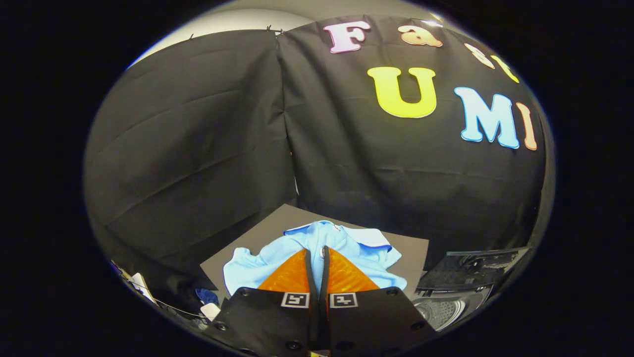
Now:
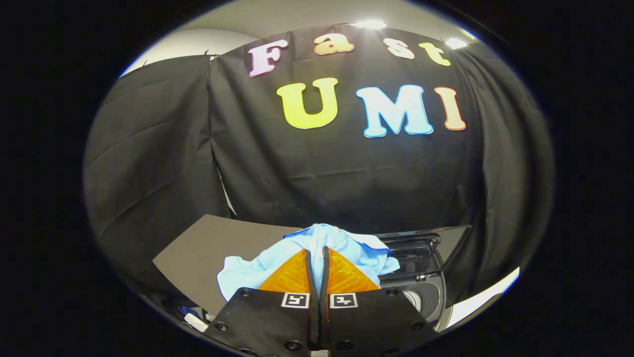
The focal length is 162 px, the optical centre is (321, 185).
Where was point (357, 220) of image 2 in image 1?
[429, 225]
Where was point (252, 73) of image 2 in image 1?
[334, 49]
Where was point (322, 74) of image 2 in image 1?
[416, 63]
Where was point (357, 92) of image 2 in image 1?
[456, 90]
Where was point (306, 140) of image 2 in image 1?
[399, 130]
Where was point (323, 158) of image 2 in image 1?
[416, 153]
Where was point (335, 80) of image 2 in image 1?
[431, 72]
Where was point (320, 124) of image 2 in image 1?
[417, 114]
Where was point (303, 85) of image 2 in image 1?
[398, 70]
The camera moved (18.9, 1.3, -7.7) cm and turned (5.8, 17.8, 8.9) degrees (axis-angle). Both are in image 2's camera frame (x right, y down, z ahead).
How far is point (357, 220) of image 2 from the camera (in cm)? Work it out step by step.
Match in image 1: (429, 225)
Lens distortion: too large to triangulate
Depth by eye ≈ 95.4 cm
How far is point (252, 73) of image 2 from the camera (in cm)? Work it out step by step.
Match in image 1: (334, 49)
Lens distortion: too large to triangulate
Depth by eye ≈ 70.0 cm
